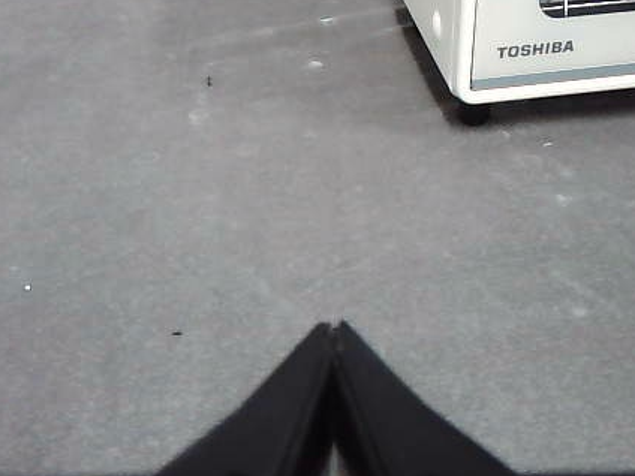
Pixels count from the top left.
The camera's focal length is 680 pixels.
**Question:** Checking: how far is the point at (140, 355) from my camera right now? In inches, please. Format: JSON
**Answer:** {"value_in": 10.8}

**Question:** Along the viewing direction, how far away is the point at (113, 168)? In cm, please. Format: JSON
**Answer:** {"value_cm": 38.6}

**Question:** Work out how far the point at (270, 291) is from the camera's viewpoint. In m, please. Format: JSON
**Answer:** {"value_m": 0.298}

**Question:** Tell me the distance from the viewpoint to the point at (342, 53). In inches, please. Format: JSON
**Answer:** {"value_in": 19.2}

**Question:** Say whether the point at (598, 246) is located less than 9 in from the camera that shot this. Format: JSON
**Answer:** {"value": false}

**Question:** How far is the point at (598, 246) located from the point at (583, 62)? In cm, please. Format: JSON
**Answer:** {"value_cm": 11.2}

